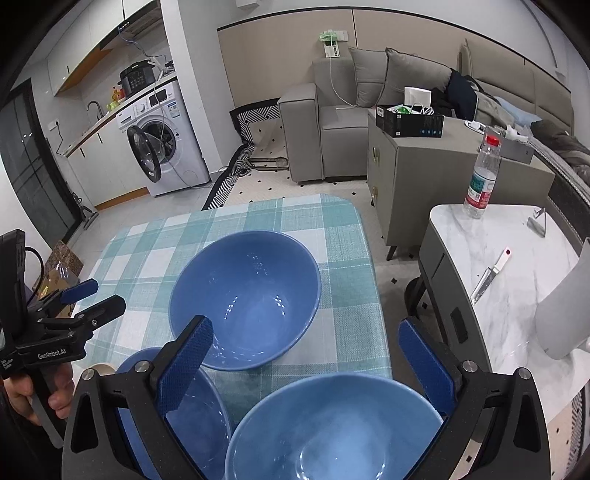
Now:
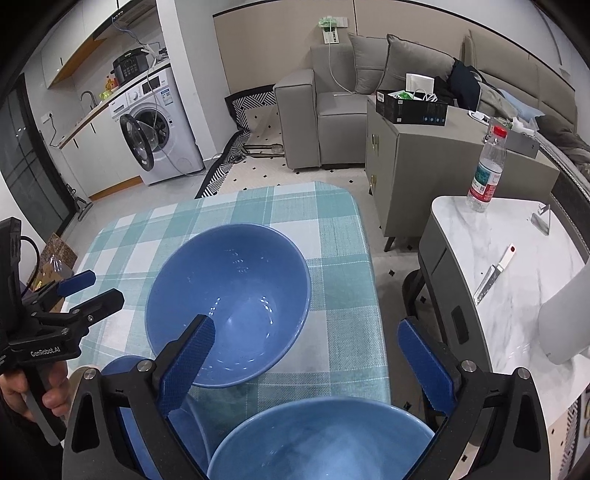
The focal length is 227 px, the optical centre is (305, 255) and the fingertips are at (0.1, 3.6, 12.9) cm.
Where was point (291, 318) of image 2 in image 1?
[302, 314]
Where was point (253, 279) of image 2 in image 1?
[267, 280]
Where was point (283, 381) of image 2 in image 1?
[295, 372]
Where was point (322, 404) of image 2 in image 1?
[330, 380]
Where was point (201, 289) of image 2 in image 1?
[218, 291]
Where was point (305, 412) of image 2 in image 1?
[316, 388]
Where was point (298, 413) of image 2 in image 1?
[308, 389]
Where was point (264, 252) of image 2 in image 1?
[278, 255]
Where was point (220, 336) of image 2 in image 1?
[234, 332]
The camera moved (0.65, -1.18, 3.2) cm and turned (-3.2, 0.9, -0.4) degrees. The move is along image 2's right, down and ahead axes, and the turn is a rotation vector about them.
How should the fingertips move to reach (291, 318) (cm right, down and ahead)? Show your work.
In image 1: (302, 314)
Lens distortion: too large to triangulate
Depth by eye ≈ 19.8 cm
Right of the camera ≈ -1.2 cm
Down from the camera ≈ 5.7 cm
From the fingertips = (right, down, depth) - fingertips = (-1.2, 5.7, 19.8) - (0.1, 3.6, 12.9) = (-1.3, 2.1, 6.9) cm
Between the fingers? no
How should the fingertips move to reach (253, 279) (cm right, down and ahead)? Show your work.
In image 1: (267, 280)
Lens distortion: small
Without the rotation = (267, 280) rotated by (3.2, -0.9, 0.4) degrees = (263, 267)
Parallax in y = 267 - 279 = -12 px
Pixels from centre = 267 - 255 = 12 px
Depth = (focal length · move down - pixels from centre · move ahead) / parallax = (227 · (-1.18) - 12 · 3.2) / (-12) = (-267.86 - 38.4) / (-12) = -306.26 / (-12) = 25.5 cm
Right of the camera ≈ -6.0 cm
Down from the camera ≈ 2.8 cm
From the fingertips = (right, down, depth) - fingertips = (-6.0, 2.8, 25.5) - (0.1, 3.6, 12.9) = (-6.1, -0.8, 12.6) cm
Between the fingers? no
